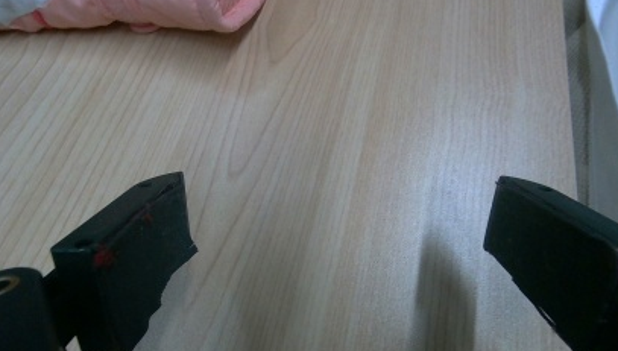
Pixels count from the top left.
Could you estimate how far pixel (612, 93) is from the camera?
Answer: 145 millimetres
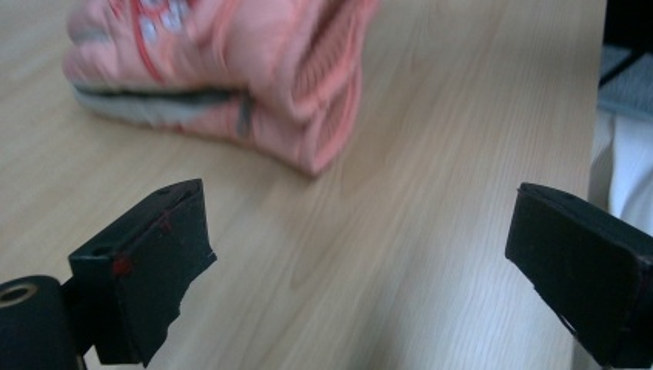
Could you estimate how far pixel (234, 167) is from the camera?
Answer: 211 millimetres
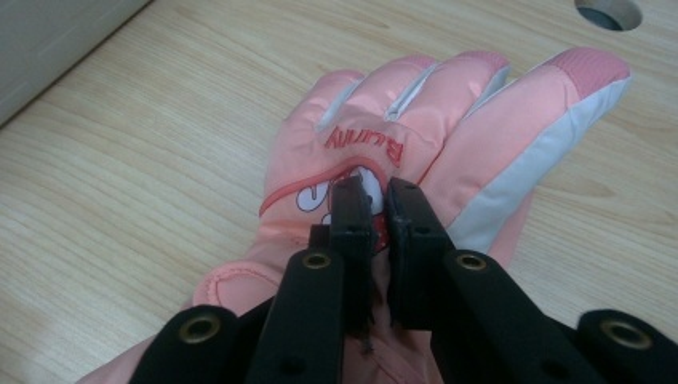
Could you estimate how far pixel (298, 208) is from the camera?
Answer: 129 millimetres
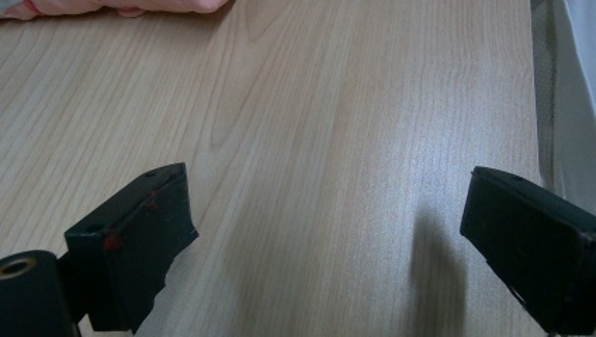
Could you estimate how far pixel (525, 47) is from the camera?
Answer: 138 millimetres
